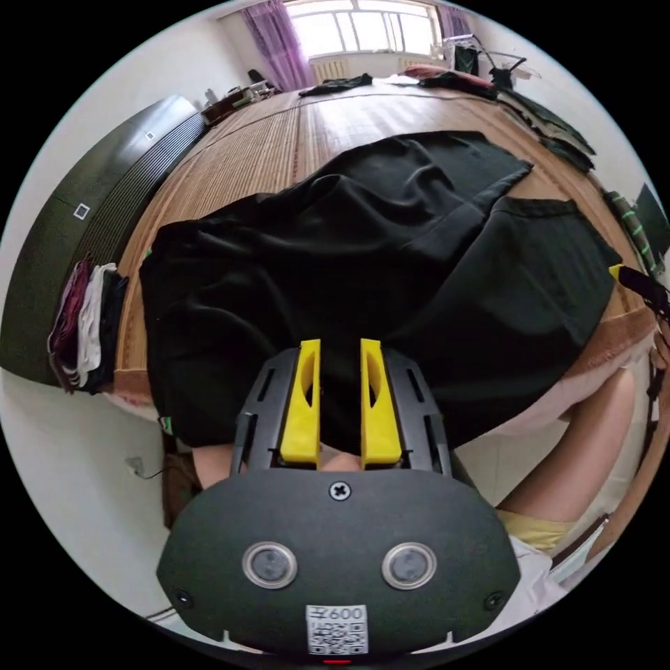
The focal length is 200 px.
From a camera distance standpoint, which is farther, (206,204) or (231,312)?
(206,204)

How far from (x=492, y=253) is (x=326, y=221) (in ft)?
0.652

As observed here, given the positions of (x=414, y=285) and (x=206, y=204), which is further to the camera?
(x=206, y=204)

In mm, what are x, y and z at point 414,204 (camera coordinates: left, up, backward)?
(-98, 174, -207)

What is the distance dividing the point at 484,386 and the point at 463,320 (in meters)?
0.067

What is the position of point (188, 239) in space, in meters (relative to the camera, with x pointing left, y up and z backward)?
(0.267, 0.180, -0.265)

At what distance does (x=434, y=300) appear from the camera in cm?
17.1

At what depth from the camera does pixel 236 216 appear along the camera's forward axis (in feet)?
0.869

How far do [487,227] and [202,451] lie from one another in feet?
1.415

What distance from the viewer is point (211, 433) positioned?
17.3 centimetres

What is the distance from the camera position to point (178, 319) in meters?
0.228

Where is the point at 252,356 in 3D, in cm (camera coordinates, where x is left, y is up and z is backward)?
(8.7, -1.7, -18.8)

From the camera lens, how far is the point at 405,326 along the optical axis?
17.7 cm

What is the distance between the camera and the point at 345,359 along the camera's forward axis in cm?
17.8

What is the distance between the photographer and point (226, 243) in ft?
0.802

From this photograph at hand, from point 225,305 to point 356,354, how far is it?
0.557ft

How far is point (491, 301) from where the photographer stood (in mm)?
162

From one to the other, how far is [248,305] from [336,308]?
10.2cm

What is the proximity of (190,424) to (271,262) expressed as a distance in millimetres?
214

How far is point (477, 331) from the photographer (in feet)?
0.526
